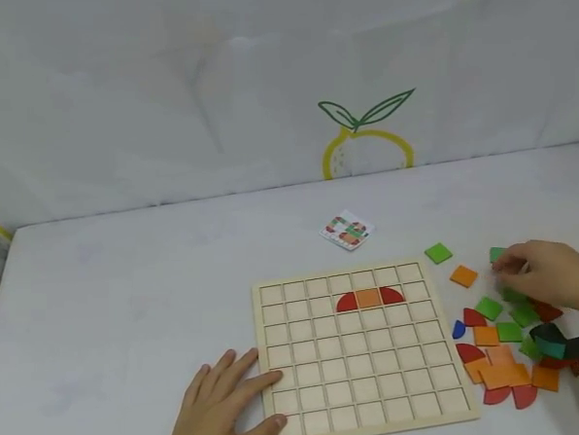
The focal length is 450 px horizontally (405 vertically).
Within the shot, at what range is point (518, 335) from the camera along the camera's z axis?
1.587ft

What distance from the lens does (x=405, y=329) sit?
0.510 meters

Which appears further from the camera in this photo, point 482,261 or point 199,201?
point 199,201

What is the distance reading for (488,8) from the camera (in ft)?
1.569

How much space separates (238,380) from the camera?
1.584 feet

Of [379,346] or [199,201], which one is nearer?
[379,346]

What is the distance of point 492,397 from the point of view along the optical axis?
17.59 inches

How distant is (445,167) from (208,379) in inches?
18.32

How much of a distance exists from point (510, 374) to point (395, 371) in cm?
12.3

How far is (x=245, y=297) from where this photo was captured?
56.5cm

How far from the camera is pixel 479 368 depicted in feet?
1.533

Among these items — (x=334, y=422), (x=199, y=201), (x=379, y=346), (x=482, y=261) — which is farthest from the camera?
(x=199, y=201)

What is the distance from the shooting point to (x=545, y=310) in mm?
491

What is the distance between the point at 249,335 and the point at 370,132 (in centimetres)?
32.1

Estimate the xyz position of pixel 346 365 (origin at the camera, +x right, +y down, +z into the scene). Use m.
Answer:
(0.064, 0.186, 0.493)

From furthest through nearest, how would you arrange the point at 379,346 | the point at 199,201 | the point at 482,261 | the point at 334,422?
the point at 199,201 > the point at 482,261 > the point at 379,346 > the point at 334,422

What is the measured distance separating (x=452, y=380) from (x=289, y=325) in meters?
0.196

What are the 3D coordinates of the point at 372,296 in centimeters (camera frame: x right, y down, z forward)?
(10.2, 10.6, 54.0)

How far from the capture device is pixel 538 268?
0.431 meters

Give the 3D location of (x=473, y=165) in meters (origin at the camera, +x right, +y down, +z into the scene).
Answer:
(0.270, -0.085, 0.669)

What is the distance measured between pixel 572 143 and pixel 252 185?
1.559ft

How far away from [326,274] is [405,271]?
99 mm

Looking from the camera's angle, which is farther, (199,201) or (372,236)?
(199,201)
